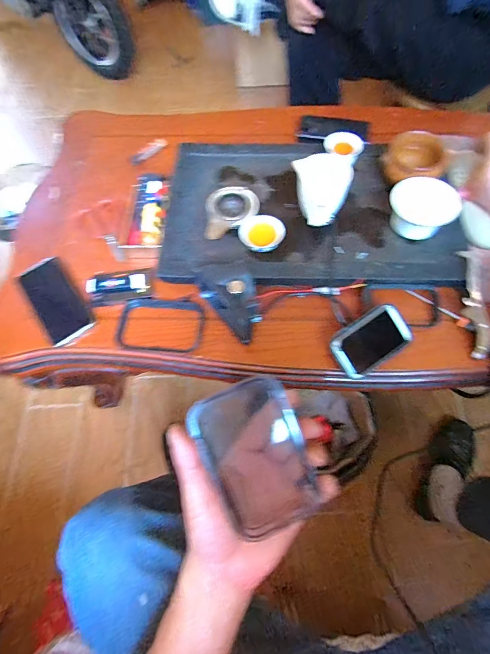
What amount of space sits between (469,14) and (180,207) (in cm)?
82.6

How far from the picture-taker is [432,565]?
2.484 ft

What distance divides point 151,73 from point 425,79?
4.015 feet

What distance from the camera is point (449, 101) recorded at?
0.890 metres

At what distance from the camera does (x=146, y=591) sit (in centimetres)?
39.2

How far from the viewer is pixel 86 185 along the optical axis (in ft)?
2.303

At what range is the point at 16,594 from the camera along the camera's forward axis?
841 millimetres

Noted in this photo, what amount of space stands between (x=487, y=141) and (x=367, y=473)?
2.576 feet

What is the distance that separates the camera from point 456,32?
0.764 meters

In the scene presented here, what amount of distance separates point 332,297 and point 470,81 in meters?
0.813

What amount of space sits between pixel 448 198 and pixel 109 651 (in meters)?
0.693

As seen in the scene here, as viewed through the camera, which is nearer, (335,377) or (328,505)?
(335,377)

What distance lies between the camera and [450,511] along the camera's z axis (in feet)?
2.253

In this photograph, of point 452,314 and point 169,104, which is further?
point 169,104

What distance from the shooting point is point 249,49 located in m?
1.344

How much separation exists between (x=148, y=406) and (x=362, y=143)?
0.855 m

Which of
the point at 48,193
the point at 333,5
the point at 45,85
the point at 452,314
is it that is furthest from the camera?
the point at 45,85

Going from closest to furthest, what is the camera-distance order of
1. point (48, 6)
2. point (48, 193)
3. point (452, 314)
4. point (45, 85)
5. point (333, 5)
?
point (452, 314), point (48, 193), point (333, 5), point (48, 6), point (45, 85)

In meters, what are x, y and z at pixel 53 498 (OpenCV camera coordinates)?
(-0.513, 0.463, 0.950)

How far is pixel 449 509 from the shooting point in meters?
0.690

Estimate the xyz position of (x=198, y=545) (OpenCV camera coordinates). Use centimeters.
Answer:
(-3.6, 17.7, 28.0)

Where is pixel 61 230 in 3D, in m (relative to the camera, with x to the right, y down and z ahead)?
(-0.337, -0.180, 0.636)

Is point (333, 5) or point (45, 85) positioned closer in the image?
point (333, 5)
